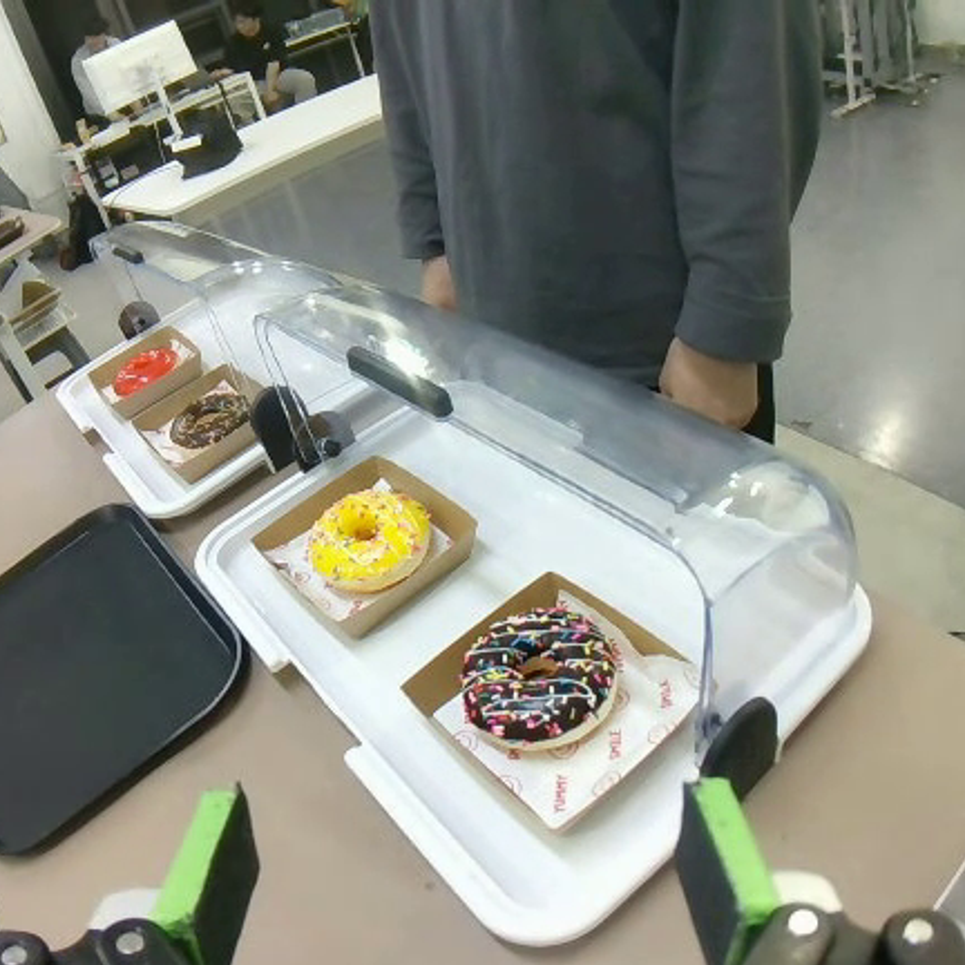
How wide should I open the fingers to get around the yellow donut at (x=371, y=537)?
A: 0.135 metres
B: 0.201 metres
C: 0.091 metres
C
